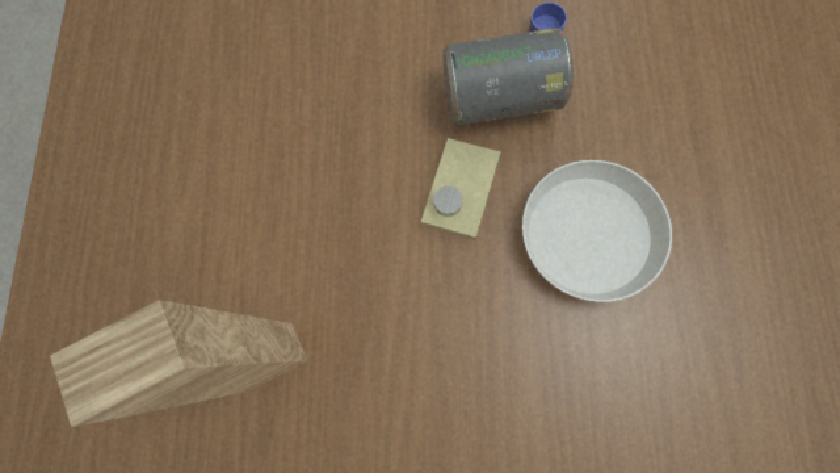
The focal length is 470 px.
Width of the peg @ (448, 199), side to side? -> About 1.1 in.
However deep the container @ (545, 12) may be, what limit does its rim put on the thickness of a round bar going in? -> About 1.3 in.
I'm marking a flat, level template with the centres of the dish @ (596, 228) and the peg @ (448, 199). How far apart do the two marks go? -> About 5.3 in.
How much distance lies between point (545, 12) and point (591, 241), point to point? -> About 9.8 in.
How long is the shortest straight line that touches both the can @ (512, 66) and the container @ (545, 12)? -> About 0.8 in.
